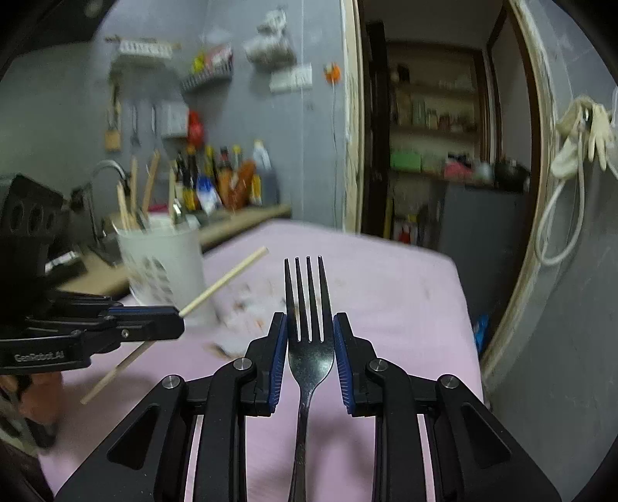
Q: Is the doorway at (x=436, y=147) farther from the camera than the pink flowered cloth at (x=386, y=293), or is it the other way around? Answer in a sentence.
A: The doorway lies farther out.
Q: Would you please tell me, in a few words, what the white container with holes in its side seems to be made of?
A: White plastic
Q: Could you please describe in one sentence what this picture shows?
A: In a kitchen with grey walls, one black gripper holds a metal fork above a pink-covered table while another at the left holds a light-coloured stick near a white utensil holder.
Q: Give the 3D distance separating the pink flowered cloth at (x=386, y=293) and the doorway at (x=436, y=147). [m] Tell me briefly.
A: 1.870 m
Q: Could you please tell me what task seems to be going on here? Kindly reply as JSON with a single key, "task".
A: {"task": "picking up utensils, likely to put them in the holder"}
